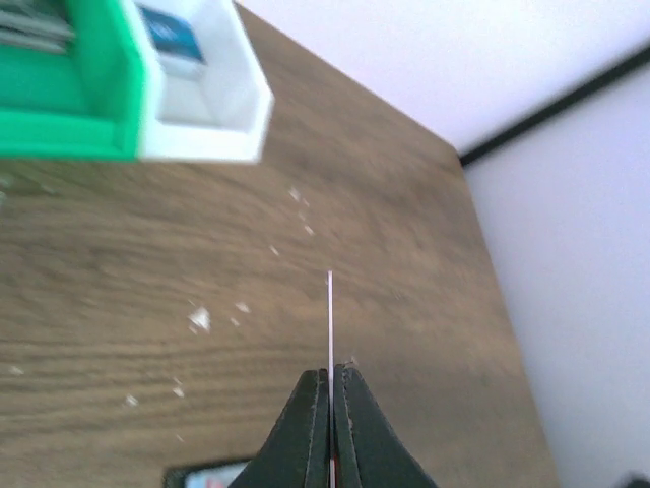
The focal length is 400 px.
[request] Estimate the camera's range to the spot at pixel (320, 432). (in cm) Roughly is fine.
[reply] Around 7 centimeters.
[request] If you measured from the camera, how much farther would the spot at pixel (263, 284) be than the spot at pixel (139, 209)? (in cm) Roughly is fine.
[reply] The gap is 6 centimeters.
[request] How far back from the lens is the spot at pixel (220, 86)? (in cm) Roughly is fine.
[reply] 40 centimeters.
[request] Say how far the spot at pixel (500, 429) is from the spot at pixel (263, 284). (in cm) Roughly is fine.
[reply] About 43 centimeters apart.
